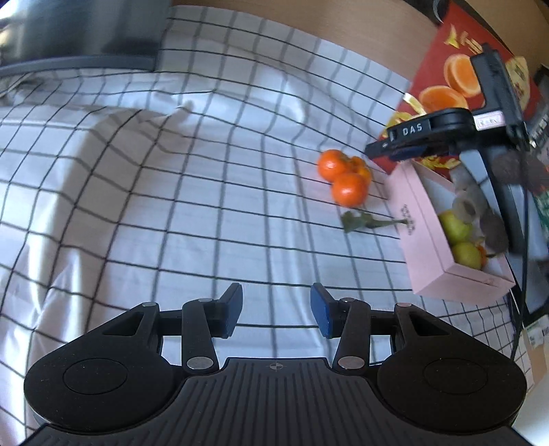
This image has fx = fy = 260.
Could you check which is nearer to the camera, the surface at (352, 284) or the surface at (245, 297)?
(A) the surface at (245, 297) (B) the surface at (352, 284)

(A)

Could you check which is nearer to the camera, the surface at (288, 101) or the surface at (358, 101)?
(A) the surface at (288, 101) (B) the surface at (358, 101)

(A)

Could you check which is nearer to the camera, the surface at (222, 324) or the surface at (132, 190)?
(A) the surface at (132, 190) (B) the surface at (222, 324)

(B)

Estimate the distance between the camera and the surface at (96, 240).
(A) 7 in (B) 10 in

(A)

